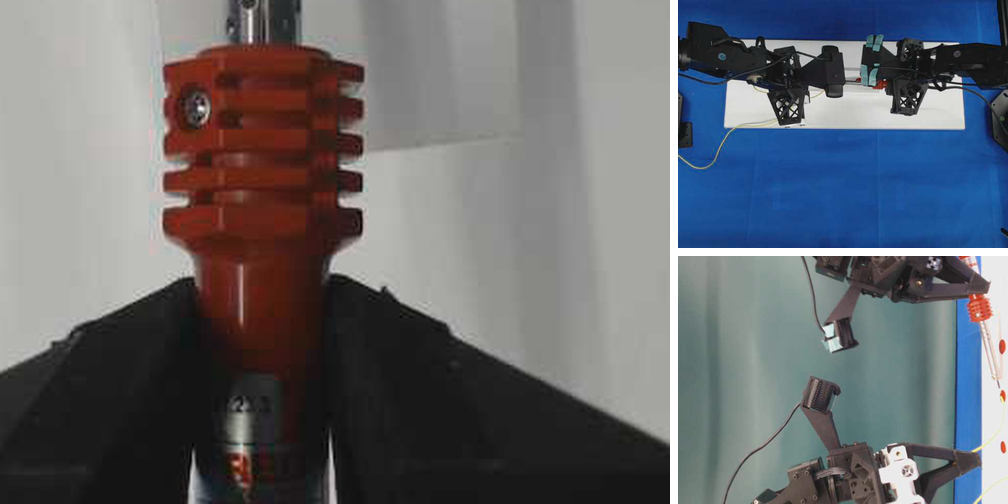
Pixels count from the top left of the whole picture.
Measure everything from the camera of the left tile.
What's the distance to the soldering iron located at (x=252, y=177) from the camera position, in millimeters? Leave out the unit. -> 145
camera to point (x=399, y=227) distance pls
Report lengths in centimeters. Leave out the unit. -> 21.6
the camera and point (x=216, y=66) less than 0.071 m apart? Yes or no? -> No
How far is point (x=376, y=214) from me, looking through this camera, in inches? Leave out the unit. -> 8.5
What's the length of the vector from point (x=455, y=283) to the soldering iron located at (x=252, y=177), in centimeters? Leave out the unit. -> 8.1
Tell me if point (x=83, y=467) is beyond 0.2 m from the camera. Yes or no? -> No
